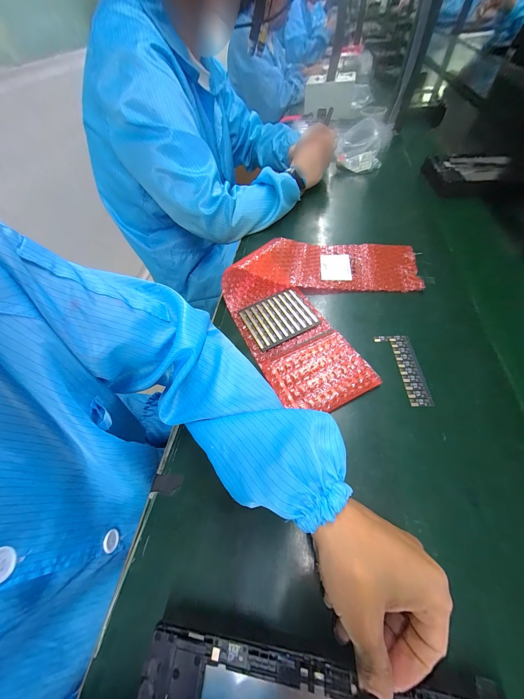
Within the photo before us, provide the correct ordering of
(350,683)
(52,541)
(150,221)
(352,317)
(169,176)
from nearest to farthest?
(350,683) < (52,541) < (352,317) < (169,176) < (150,221)

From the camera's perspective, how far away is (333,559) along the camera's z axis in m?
0.147

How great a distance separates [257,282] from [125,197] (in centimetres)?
40.2

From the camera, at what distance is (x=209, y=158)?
0.414 metres

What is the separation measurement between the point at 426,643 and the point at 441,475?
0.126 meters

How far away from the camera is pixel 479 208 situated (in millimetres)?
506

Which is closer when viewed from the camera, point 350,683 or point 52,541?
point 350,683

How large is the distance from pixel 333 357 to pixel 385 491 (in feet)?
0.497

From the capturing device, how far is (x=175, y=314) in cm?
25.2

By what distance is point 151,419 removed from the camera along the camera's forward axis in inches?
15.49

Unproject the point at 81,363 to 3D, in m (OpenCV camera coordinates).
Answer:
(-0.144, 0.011, 0.182)

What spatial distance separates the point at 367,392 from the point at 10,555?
0.334 m

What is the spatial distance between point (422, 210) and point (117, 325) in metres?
0.596

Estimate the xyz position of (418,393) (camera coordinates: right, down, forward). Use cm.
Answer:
(18.4, 5.2, 26.9)

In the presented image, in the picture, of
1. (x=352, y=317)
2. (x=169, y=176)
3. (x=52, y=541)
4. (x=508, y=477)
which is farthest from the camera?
(x=169, y=176)

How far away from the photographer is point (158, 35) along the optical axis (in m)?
0.362

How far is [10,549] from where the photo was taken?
0.517 feet

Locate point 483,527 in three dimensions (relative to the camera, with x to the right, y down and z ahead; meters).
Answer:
(0.196, 0.158, 0.202)

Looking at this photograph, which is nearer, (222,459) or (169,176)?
(222,459)

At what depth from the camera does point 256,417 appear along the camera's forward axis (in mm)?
188

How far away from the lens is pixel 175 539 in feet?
0.725

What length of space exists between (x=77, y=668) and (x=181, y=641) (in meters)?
0.118

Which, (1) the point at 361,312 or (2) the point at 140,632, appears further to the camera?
(1) the point at 361,312
